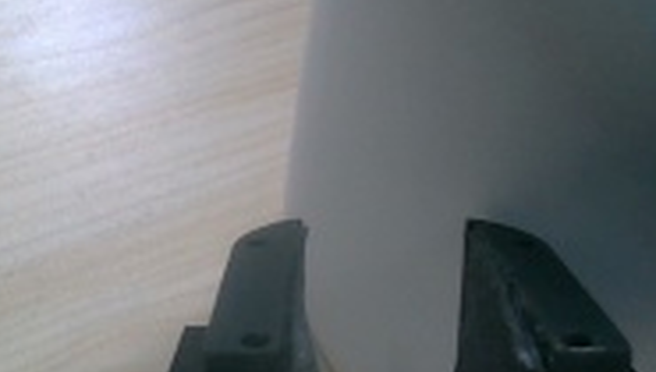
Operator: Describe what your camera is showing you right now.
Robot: Two dark gripper fingers reach in from the bottom of the view, with a gap between them. Behind them, a smooth, blurry grey surface fills the middle and right of the view, darker towards the right. On the left is a pale, wood-grained surface with a bright patch of light near the top corner.
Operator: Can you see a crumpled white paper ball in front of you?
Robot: No, there isn't one in view.
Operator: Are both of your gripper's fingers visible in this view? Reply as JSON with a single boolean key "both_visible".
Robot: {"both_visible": true}
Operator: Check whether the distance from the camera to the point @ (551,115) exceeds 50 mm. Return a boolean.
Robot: true
